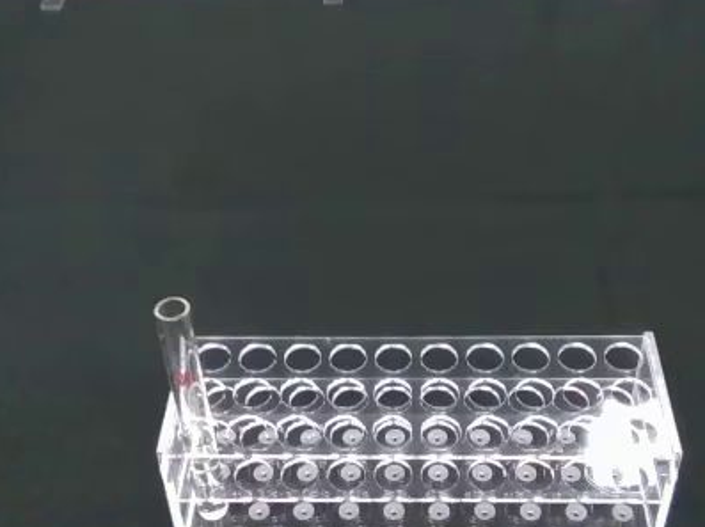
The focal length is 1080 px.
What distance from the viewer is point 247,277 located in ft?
2.369

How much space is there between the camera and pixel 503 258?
727 millimetres

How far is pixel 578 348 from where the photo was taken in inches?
22.93

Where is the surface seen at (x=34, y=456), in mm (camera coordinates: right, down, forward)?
(-178, 109, 618)

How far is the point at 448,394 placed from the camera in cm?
57.7

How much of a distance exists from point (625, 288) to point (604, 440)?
0.177m

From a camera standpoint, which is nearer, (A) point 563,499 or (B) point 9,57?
(A) point 563,499

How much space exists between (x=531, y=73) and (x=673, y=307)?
0.283 m

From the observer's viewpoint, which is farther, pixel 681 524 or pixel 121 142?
pixel 121 142

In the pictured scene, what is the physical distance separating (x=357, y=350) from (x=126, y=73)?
1.409 feet

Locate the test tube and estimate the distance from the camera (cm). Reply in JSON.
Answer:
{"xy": [183, 380], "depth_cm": 51.5}

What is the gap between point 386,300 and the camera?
70.1 cm

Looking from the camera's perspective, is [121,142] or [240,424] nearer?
[240,424]

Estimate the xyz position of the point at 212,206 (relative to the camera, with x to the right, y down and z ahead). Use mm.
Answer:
(-101, -41, 778)

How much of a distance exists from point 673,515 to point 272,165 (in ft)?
1.274

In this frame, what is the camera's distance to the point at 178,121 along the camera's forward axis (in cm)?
85.9

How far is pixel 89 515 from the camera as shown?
0.587 m

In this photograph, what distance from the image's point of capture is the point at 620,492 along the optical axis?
549 mm
